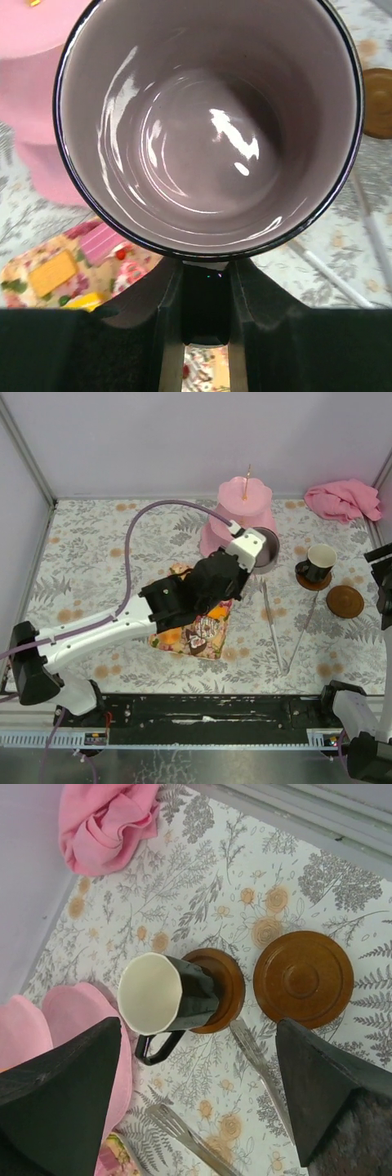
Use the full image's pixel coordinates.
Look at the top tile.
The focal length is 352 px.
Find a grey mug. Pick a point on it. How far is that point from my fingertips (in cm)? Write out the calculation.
Where the fingertips would meet: at (208, 244), depth ≈ 14.9 cm
Grey mug: at (209, 123), depth ≈ 14.3 cm
Ahead = object depth - fingertip depth = 14.3 - 14.9 = -0.6 cm
Right of the fingertips ≈ 0.0 cm
Down from the fingertips ≈ -5.0 cm
Total distance = √(ahead² + right² + down²) = √((-0.6)² + 0.0² + (-5.0)²) = 5.0 cm
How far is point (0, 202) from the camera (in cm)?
47.3
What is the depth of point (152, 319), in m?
0.07
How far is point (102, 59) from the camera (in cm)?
11.0
